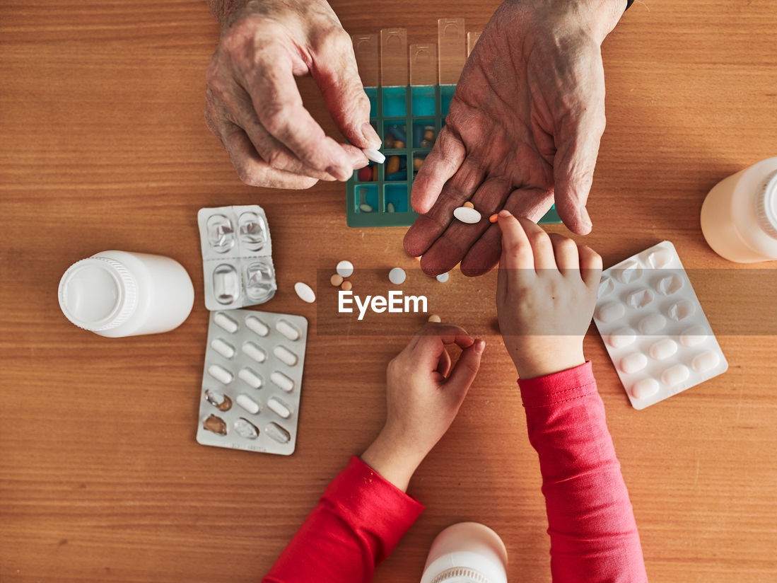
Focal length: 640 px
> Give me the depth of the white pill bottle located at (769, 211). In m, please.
0.359
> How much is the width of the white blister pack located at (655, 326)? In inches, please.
2.6
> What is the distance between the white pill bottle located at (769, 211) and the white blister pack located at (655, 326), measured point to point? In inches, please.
3.8
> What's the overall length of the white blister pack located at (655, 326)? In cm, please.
9.3
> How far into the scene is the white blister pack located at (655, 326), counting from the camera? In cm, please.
40.9
